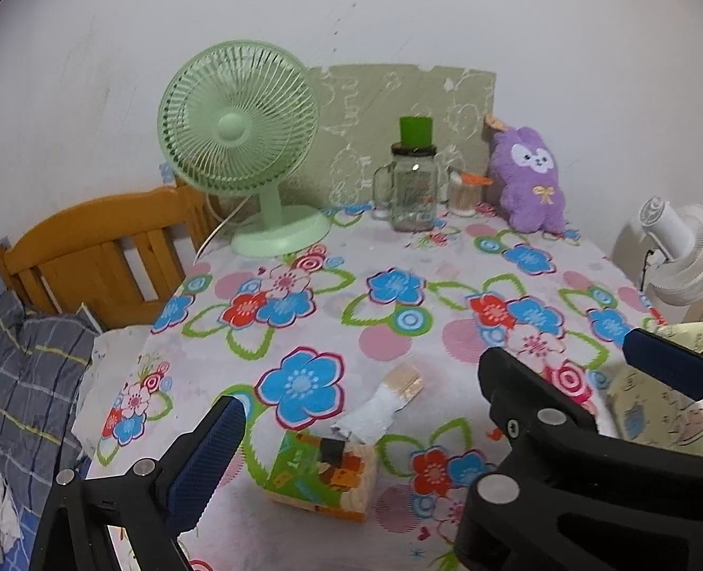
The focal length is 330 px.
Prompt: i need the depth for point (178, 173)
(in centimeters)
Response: 38.4 cm

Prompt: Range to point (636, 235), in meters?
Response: 0.655 m

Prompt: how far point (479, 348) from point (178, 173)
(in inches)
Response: 17.2 in

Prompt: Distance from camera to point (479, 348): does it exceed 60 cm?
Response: no

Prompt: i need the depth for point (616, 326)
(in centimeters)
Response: 30.1 cm

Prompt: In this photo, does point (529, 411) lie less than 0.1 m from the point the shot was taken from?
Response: yes

